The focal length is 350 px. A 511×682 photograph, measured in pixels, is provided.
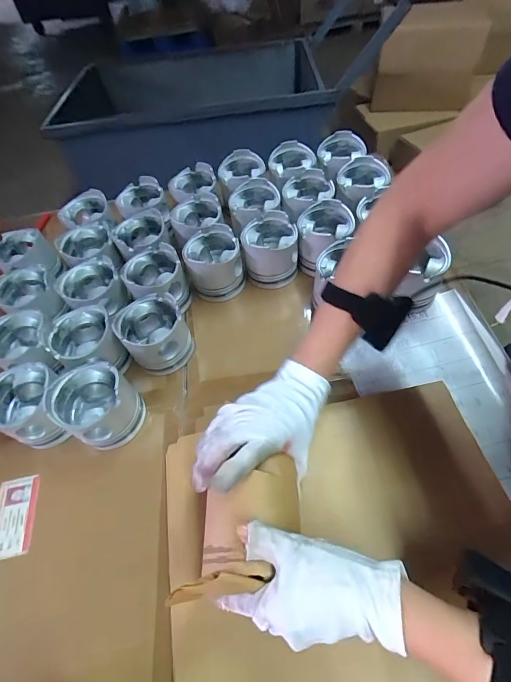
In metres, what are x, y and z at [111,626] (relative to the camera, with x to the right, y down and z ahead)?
(-0.156, 0.310, 0.380)

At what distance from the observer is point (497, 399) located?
1.526 feet

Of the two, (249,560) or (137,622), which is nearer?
(249,560)

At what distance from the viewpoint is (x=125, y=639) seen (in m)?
0.370

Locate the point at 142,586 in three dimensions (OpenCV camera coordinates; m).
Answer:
(-0.129, 0.280, 0.399)

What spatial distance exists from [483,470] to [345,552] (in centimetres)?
24.2

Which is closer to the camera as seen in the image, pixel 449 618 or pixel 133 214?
pixel 449 618

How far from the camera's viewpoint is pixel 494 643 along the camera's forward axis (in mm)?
223

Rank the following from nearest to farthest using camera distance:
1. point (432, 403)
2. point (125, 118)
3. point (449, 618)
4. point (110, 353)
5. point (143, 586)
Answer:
point (449, 618), point (143, 586), point (432, 403), point (110, 353), point (125, 118)

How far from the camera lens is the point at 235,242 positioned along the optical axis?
59.4 cm

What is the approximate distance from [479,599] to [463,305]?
1.337ft

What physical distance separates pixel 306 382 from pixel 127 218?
0.498 meters

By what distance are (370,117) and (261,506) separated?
2456 millimetres

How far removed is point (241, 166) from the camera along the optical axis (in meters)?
0.745

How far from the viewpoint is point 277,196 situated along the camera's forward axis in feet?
2.175

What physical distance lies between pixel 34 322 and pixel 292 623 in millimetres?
518

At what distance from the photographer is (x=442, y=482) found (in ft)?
1.358

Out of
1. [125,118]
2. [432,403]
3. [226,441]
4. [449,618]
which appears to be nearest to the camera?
[449,618]

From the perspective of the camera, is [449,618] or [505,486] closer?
[449,618]

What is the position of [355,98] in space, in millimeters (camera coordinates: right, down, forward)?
(541, -1311, 1894)

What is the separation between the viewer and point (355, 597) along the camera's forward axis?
0.849 feet

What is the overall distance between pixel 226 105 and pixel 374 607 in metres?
1.877

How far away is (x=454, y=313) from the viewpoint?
0.541 metres
